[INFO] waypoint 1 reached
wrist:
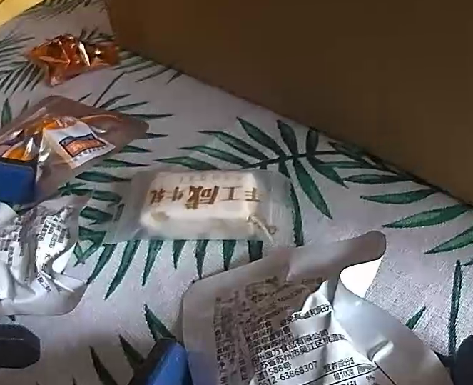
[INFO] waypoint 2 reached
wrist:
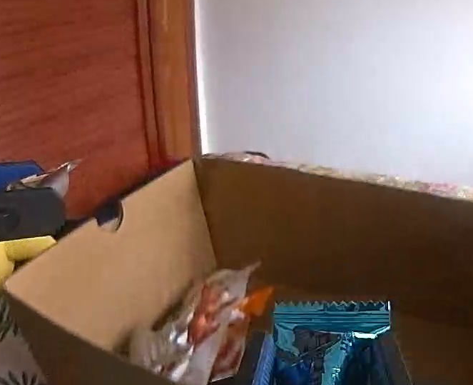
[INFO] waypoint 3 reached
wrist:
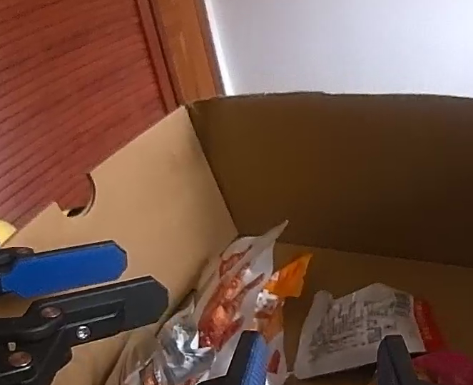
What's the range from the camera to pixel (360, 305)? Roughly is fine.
10 in
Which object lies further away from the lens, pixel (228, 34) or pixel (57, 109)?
pixel (228, 34)
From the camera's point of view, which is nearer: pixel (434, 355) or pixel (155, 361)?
pixel (434, 355)
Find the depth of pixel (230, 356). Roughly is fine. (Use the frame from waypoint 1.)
4 in
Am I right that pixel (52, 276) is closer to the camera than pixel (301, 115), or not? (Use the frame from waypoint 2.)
yes
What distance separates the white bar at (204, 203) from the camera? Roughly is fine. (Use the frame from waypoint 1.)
6 in
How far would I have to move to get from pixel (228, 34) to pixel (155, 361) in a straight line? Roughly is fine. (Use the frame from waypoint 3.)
86 in
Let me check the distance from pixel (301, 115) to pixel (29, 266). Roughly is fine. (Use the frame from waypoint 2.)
79 in
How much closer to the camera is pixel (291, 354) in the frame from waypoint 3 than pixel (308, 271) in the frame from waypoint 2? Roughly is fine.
6 in
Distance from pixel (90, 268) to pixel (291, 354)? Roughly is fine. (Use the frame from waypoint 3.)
5 in
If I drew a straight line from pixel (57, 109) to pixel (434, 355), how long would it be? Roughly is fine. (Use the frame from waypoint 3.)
38 in
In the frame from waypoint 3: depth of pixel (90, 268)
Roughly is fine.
8 in
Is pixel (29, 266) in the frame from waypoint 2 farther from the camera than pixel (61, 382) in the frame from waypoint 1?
yes
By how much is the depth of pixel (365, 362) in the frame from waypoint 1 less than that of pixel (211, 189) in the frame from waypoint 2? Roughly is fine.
13 in
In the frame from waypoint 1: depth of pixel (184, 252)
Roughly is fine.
6 in
